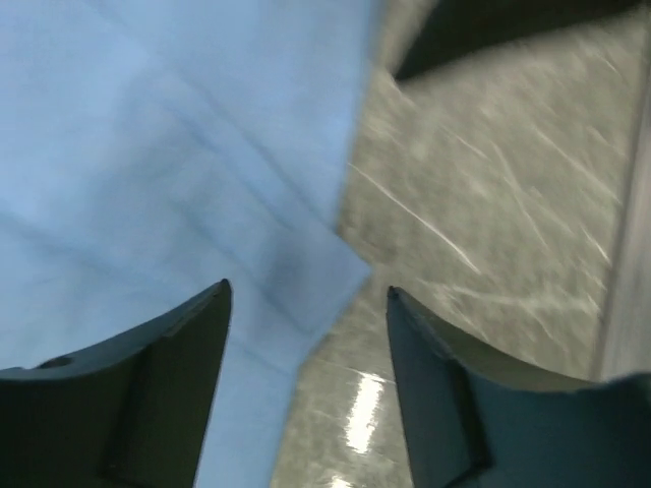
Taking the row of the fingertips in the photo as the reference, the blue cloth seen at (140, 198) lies above it.
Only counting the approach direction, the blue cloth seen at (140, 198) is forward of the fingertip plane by 12 cm.
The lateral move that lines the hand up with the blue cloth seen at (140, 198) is 12 cm left.
